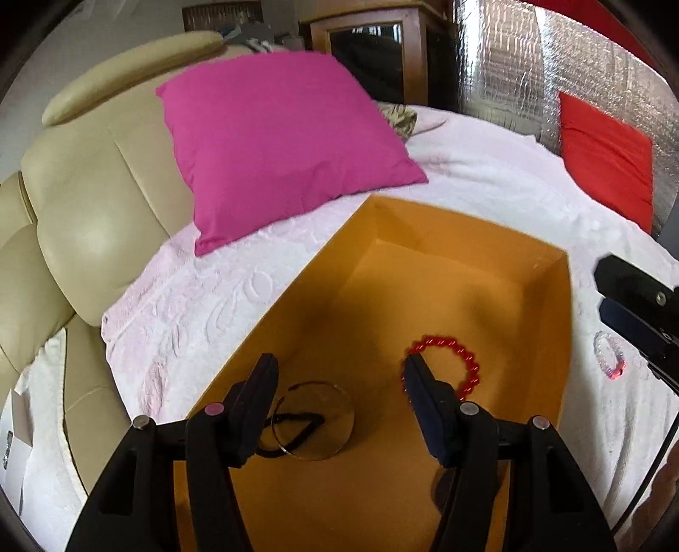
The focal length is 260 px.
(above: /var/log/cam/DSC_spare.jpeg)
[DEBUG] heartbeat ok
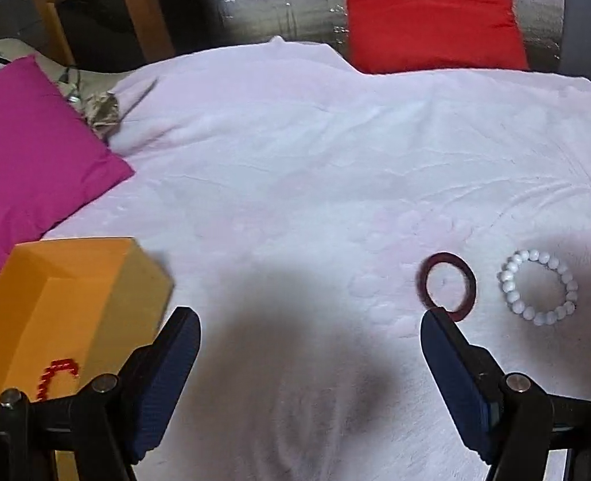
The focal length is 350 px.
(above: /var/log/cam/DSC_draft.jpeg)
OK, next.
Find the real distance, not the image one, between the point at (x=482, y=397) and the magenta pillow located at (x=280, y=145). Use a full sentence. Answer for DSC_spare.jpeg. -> The actual distance between the point at (x=482, y=397) and the magenta pillow located at (x=280, y=145) is close to 36.0 centimetres.
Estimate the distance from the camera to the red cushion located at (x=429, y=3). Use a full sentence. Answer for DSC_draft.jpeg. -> The range from the camera to the red cushion located at (x=429, y=3) is 58.9 centimetres.
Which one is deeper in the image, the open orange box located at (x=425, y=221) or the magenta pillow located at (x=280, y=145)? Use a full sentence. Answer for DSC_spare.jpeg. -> Of the magenta pillow located at (x=280, y=145) and the open orange box located at (x=425, y=221), the one farther from the camera is the magenta pillow.
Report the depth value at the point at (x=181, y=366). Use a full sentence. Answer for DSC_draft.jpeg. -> The camera sees the point at (x=181, y=366) at a depth of 9.7 centimetres.
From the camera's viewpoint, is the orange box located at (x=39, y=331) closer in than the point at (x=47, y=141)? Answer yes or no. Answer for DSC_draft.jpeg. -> yes
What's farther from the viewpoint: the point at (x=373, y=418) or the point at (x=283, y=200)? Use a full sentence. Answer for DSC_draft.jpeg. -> For the point at (x=373, y=418) versus the point at (x=283, y=200), the deeper object is the point at (x=283, y=200).
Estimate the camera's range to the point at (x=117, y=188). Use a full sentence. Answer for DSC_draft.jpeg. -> The distance between the lens and the point at (x=117, y=188) is 47.7 centimetres.
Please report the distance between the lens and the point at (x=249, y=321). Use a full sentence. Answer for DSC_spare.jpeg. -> The estimated depth of the point at (x=249, y=321) from the camera is 24.5 centimetres.
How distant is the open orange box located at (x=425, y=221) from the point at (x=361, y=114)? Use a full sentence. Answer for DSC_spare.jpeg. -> The distance from the point at (x=361, y=114) to the open orange box located at (x=425, y=221) is 26.4 centimetres.
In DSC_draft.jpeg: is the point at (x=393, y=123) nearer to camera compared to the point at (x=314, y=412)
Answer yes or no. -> no
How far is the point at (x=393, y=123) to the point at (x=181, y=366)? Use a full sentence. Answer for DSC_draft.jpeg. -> The straight-line distance between the point at (x=393, y=123) and the point at (x=181, y=366) is 40.4 centimetres.
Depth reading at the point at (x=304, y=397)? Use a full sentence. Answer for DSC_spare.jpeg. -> The estimated depth of the point at (x=304, y=397) from the camera is 18.3 centimetres.
